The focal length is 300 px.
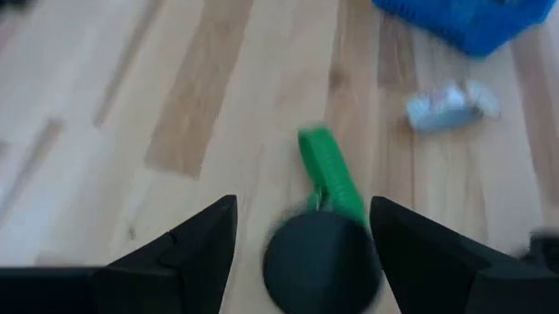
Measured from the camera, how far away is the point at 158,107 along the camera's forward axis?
0.251 meters

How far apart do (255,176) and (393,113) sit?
131mm

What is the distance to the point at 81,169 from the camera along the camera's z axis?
224 millimetres

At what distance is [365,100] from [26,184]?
0.907 ft

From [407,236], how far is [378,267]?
0.036m

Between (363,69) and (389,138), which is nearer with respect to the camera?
(389,138)

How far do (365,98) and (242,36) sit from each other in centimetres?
13.2

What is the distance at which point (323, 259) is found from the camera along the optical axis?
0.110m

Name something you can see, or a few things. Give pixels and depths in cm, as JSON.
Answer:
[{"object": "white tube", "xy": [450, 106], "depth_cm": 22.1}]

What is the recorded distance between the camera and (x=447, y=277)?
65 millimetres

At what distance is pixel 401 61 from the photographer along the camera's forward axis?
0.930 ft

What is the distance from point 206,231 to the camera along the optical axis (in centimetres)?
7.5

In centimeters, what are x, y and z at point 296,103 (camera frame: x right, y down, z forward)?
(1.5, -4.6, 25.9)

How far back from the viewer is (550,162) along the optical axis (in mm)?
245

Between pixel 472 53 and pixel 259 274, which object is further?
pixel 472 53

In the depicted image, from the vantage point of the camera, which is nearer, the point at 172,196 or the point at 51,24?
the point at 172,196

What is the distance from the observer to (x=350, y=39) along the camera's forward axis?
293 millimetres

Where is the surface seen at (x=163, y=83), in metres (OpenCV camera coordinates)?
(-0.102, -0.065, 0.261)
